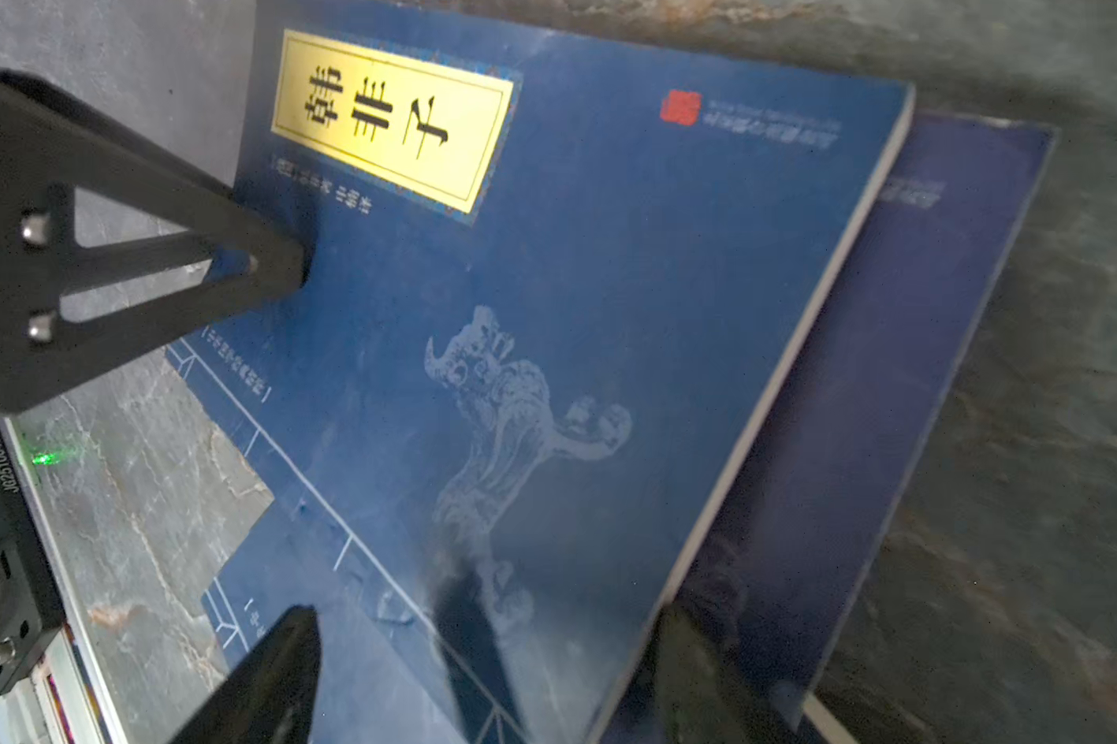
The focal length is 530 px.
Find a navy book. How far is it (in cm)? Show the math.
Location: (572, 214)
Edges: (434, 700), (588, 38)
Apparent span = sqrt((588 - 434)^2 + (700 - 38)^2) = 680 px
Real span ≈ 14.2 cm
Depth = focal length * real span / apparent span = 530 * 14.2 / 680 = 11.1 cm
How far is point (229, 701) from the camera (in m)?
0.07
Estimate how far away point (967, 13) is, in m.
0.11
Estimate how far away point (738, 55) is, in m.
0.14
